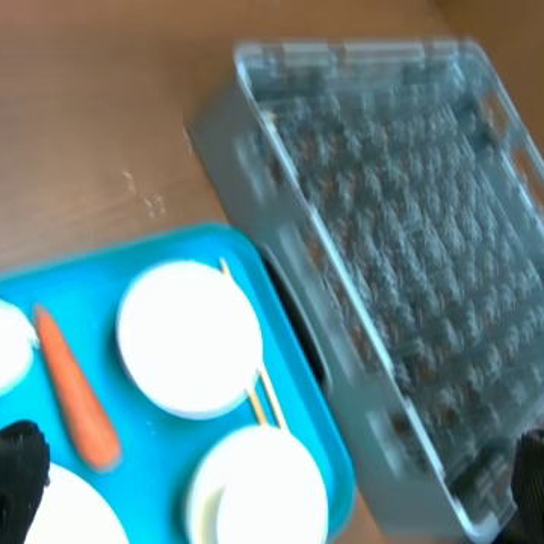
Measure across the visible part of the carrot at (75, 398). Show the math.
Real size ≈ 12.4 cm
Edge pixels: (35, 318), (110, 468)
Size in pixels = √((110 - 35)² + (468 - 318)²) = 168 px
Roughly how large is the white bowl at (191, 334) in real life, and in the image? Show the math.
Real size ≈ 12.6 cm
Edge pixels: (165, 265), (215, 415)
Size in pixels = √((215 - 165)² + (415 - 265)²) = 158 px
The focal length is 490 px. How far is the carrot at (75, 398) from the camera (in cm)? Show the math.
Distance from the camera = focal length × real size / size in pixels = 490 × 12.4 / 168 = 36.2 cm
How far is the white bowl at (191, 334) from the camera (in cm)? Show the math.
Distance from the camera = focal length × real size / size in pixels = 490 × 12.6 / 158 = 39.1 cm
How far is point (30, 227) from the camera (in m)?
0.40
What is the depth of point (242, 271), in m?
0.50
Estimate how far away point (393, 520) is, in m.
0.47
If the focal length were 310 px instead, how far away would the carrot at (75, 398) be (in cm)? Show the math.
Distance from the camera = focal length × real size / size in pixels = 310 × 12.4 / 168 = 22.9 cm
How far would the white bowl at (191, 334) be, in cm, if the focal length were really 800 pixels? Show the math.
Distance from the camera = focal length × real size / size in pixels = 800 × 12.6 / 158 = 63.8 cm
